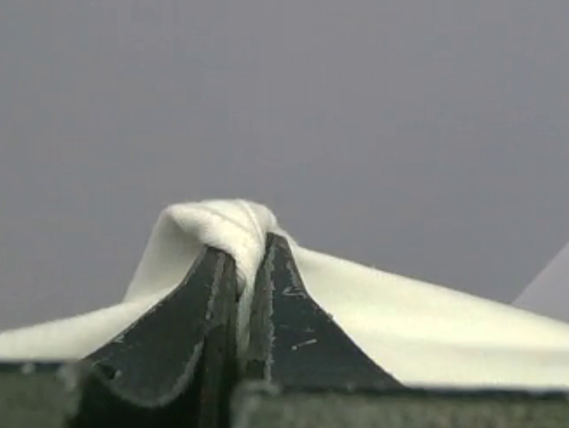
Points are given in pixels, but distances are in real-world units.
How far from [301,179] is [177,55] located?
0.18 metres

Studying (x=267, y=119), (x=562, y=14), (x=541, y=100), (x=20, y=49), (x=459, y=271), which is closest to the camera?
(x=20, y=49)

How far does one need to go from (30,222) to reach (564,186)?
1.912ft

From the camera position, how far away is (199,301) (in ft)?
0.34

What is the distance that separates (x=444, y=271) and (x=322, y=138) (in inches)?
11.97

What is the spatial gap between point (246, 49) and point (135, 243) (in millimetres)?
202

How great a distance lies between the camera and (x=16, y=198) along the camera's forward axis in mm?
517

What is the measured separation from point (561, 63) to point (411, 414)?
678 mm

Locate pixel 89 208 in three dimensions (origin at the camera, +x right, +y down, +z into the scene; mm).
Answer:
(-157, -5, 551)

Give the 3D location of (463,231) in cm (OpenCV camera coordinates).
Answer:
(20.1, 1.9, 77.3)

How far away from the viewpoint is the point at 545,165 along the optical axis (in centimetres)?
74.7

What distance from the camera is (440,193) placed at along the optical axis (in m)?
0.71

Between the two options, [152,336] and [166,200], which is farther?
[166,200]

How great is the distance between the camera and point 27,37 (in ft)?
1.42

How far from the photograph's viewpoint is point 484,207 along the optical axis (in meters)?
0.76

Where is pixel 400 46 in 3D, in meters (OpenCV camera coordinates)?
(0.096, -0.138, 0.555)

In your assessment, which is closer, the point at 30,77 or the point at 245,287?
the point at 245,287

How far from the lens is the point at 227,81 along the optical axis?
1.692 feet

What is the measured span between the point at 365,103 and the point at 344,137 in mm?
36

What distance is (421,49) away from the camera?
1.858 feet

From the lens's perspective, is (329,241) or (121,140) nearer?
(121,140)

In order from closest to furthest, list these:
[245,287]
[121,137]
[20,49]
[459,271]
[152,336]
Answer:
[152,336] < [245,287] < [20,49] < [121,137] < [459,271]

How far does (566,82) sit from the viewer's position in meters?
0.66
